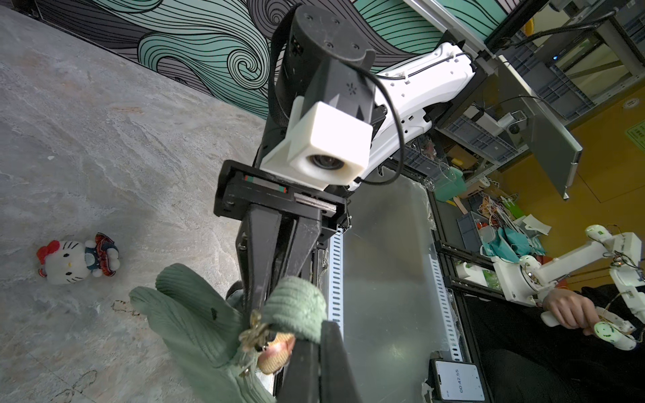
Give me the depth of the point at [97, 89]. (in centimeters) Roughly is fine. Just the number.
50
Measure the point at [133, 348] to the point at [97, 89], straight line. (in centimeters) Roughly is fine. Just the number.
51
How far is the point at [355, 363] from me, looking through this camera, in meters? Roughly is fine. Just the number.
0.47
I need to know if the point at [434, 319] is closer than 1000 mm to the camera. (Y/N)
Y
